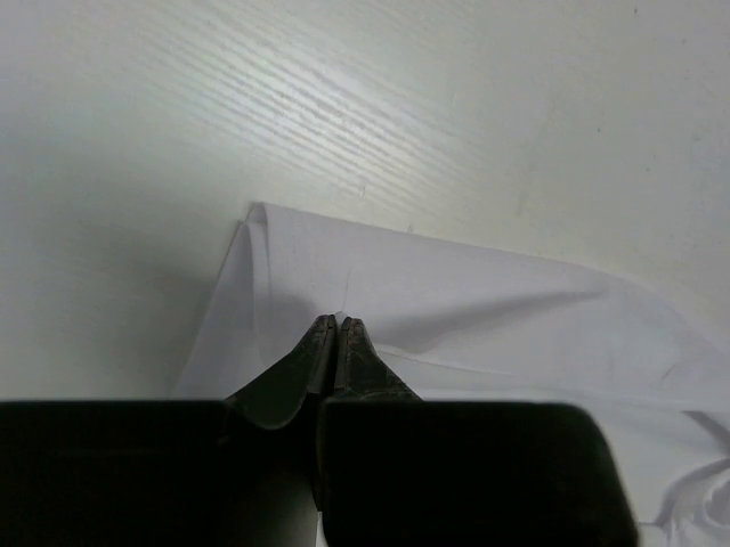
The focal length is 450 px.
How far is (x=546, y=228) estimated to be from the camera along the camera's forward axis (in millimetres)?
247

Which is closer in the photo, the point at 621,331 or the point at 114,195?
the point at 114,195

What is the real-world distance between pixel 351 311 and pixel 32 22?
176 millimetres

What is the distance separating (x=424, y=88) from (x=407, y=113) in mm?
14

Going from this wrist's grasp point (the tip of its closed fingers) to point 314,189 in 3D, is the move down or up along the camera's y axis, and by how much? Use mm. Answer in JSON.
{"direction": "up", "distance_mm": 58}

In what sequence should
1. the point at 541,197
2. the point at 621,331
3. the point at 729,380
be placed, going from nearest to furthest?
the point at 541,197 < the point at 621,331 < the point at 729,380

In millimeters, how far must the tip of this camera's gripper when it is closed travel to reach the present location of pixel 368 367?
52

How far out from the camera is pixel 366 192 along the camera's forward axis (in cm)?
21.6

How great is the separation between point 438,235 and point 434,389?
0.088 m

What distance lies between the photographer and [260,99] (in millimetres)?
194

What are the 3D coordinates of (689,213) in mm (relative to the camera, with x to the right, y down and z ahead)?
(205, -39, 272)

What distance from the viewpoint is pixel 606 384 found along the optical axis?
0.944 ft

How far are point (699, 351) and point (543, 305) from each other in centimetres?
13.7

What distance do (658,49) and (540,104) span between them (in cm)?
7.7

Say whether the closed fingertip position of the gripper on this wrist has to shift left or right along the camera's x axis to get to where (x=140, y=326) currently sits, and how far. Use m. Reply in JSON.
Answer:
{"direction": "left", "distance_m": 0.093}

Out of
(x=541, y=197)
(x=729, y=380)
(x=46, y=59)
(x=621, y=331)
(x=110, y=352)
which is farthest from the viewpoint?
(x=729, y=380)

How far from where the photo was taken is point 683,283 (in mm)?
284

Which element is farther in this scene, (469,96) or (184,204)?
(469,96)

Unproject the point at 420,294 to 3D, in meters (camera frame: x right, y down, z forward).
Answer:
(0.034, 0.009, 0.235)

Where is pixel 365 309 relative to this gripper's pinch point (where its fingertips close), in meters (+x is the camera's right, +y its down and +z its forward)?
(0.010, -0.001, 0.080)

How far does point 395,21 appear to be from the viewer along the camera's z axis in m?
0.200

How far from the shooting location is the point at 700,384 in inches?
12.18

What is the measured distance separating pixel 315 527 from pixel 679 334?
0.304 m

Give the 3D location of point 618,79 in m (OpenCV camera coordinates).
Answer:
(0.140, -0.106, 0.237)

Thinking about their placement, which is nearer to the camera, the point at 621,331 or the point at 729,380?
the point at 621,331

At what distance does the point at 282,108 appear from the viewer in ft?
0.645

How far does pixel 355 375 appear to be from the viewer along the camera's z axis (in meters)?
0.093
